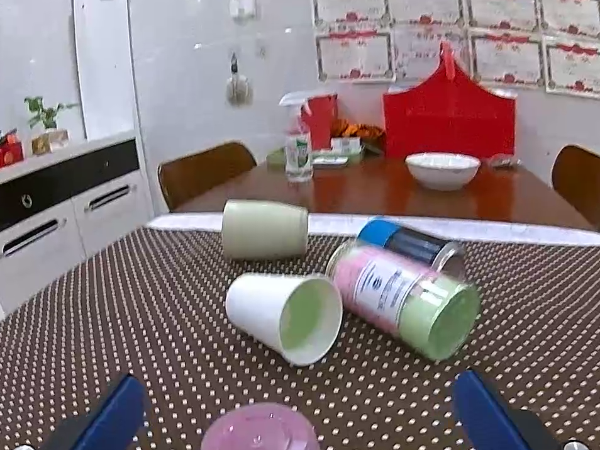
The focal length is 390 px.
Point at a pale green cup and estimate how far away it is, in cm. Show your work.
Location: (266, 229)
Opposite edges: (221, 229), (308, 232)
Apparent size = √((308 - 221)² + (232 - 229)²) = 87 px
Actual size ≈ 11.1 cm
Depth = focal length · actual size / apparent size = 390 · 11.1 / 87 = 49.8 cm
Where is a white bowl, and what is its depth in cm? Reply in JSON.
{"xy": [442, 169], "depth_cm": 74.8}
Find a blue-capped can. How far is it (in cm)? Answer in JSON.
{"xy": [407, 243], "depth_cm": 38.3}
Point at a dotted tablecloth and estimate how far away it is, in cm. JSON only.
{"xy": [423, 410], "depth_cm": 25.9}
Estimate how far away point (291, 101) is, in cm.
88.3
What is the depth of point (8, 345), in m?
0.35
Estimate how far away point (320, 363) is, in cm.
31.9
